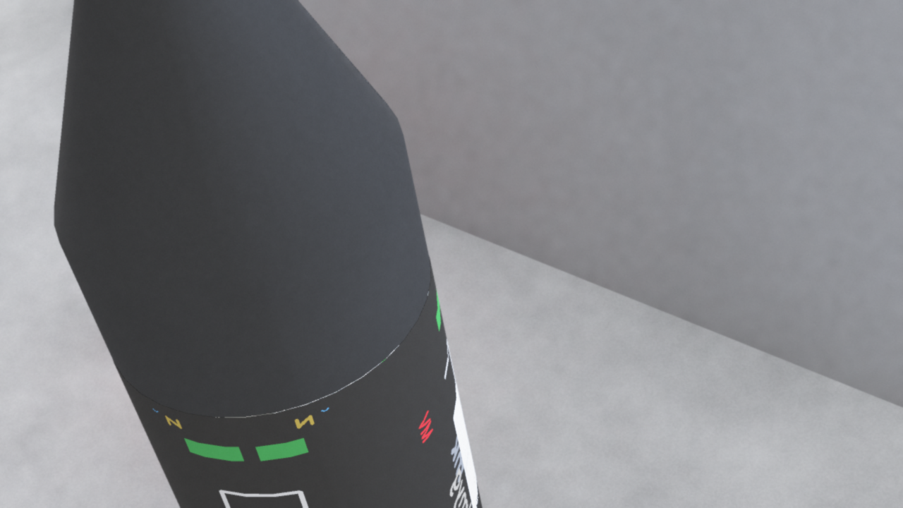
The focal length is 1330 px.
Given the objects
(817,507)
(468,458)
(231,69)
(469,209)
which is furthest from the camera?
(469,209)

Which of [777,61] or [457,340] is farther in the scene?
[457,340]

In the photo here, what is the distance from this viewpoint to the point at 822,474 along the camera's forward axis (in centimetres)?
42.9

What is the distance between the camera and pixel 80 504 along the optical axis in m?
0.465

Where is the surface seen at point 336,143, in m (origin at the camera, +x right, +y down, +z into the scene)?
(-0.023, -0.022, 0.259)

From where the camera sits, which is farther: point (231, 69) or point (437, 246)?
point (437, 246)

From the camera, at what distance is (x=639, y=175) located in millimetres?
455

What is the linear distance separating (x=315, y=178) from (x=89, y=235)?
0.152ft

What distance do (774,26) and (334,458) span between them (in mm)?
184

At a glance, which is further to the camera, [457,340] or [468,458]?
[457,340]

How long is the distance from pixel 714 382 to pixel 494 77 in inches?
5.21

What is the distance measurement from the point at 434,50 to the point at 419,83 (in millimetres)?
21

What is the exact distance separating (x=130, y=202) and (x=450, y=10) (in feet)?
0.767

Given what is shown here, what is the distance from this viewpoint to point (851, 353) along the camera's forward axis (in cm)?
44.3

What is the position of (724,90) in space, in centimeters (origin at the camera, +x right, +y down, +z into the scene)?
(8.4, -5.0, 40.7)

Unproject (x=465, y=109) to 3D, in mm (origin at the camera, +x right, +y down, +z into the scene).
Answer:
(5, -54, 493)

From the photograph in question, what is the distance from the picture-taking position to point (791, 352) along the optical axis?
462 mm

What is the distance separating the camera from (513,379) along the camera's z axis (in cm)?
47.9

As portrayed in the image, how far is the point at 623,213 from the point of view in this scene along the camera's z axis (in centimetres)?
47.3

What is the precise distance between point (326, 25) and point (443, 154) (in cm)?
6.7

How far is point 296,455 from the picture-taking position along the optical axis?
11.34 inches

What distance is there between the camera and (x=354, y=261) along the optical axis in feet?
0.870

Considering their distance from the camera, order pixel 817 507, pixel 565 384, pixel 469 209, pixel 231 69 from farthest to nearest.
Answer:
1. pixel 469 209
2. pixel 565 384
3. pixel 817 507
4. pixel 231 69
